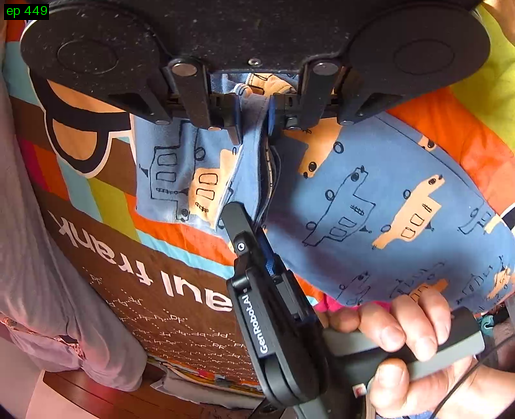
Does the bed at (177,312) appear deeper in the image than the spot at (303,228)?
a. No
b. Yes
b
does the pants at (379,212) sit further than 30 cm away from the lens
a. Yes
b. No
b
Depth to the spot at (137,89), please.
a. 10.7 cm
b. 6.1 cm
b
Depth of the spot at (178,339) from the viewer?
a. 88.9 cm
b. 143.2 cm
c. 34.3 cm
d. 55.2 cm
d
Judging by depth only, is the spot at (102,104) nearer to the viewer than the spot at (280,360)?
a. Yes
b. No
b
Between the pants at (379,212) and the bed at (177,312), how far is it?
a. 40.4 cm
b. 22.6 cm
a
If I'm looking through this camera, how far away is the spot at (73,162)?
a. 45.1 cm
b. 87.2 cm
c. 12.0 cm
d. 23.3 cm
d
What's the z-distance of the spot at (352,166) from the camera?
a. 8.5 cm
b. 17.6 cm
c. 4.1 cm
b
